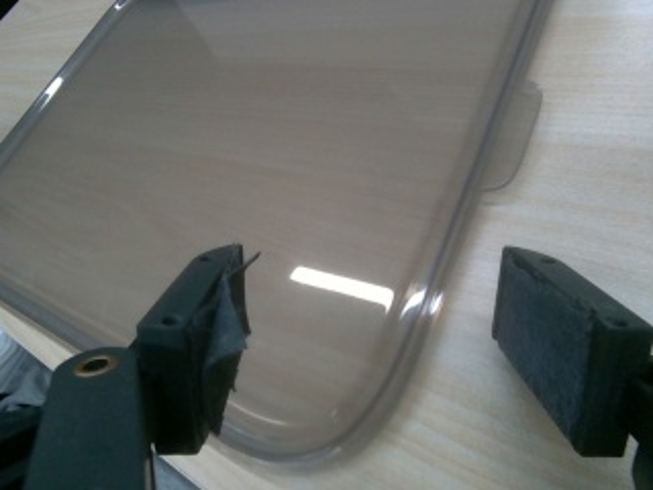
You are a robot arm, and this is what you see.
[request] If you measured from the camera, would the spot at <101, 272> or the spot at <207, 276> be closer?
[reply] The spot at <207, 276>.
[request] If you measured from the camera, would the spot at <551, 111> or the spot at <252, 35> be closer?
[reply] The spot at <551, 111>.
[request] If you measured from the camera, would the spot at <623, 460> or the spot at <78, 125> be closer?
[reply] The spot at <623, 460>.
